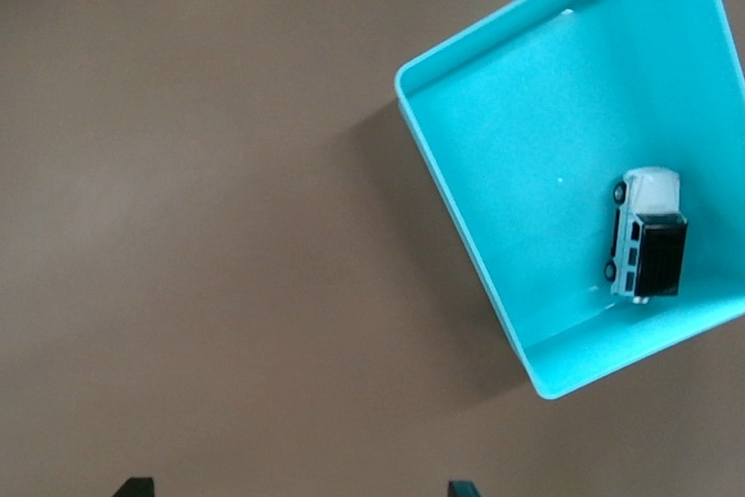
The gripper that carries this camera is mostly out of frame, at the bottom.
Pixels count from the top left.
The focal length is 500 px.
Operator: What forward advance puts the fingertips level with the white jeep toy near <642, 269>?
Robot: 31.5cm
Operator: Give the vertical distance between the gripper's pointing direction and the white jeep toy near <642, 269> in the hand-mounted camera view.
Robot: 6.3cm up
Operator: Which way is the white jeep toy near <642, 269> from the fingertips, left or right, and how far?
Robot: 30.4cm to the right
